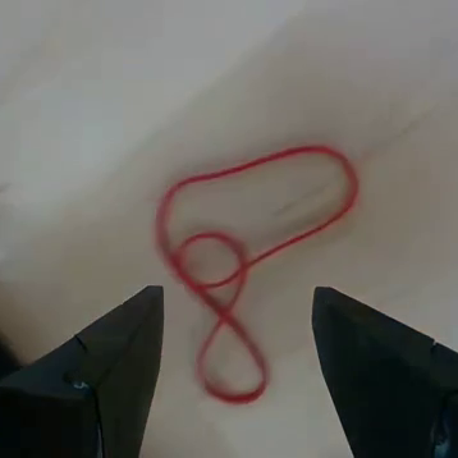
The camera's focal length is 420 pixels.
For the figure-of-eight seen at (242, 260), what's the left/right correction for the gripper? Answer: 0.009 metres to the right
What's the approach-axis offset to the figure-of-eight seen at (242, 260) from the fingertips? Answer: about 0.042 metres
